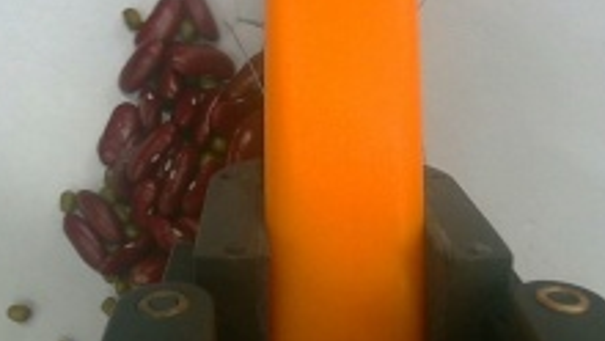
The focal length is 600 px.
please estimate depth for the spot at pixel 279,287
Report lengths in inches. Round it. Roughly 3 inches
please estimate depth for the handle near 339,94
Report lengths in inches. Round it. Roughly 3 inches
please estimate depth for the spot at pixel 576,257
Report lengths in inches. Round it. Roughly 6 inches
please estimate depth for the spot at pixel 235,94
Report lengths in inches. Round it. Roughly 6 inches
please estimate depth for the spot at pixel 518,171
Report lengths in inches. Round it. Roughly 6 inches
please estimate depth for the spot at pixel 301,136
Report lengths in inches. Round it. Roughly 3 inches
